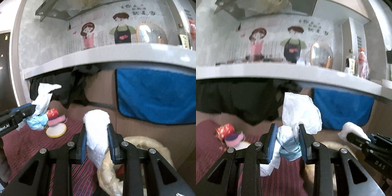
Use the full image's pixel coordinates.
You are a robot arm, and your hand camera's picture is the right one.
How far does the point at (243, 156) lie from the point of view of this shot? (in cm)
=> It's 5.8 centimeters away.
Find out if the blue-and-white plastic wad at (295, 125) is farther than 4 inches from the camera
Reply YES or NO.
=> YES.
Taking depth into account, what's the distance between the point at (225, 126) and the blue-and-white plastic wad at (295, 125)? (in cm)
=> I'd say 36.6 centimeters.
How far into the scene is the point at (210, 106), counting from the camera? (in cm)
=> Its depth is about 33.3 centimeters.
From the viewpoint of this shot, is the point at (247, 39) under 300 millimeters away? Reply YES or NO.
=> NO.
